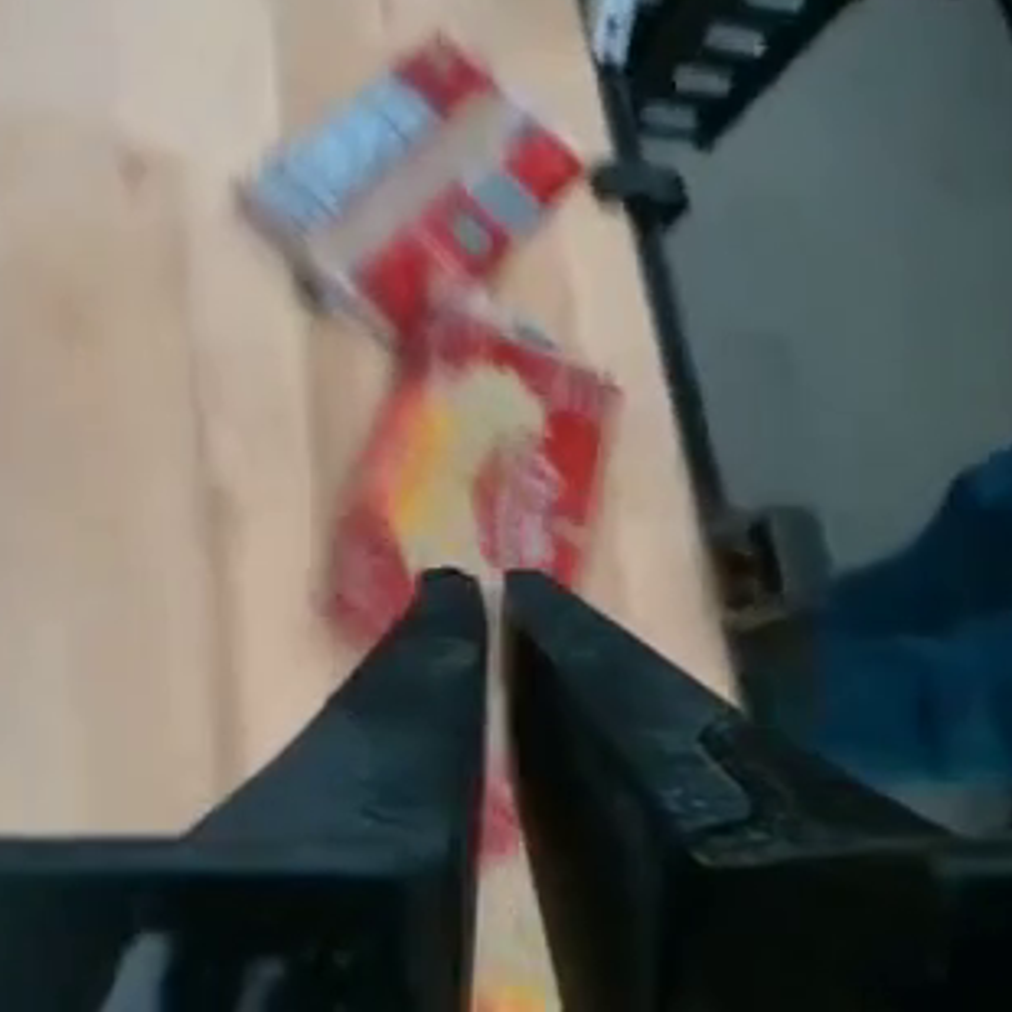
Set the gripper width for the popcorn bag seen at (399, 197): how wide is it? Answer in millimetres. Leave out the unit. Answer: 109
What's the depth to the popcorn bag seen at (399, 197)? Answer in millimetres. Leave out the unit. Answer: 500
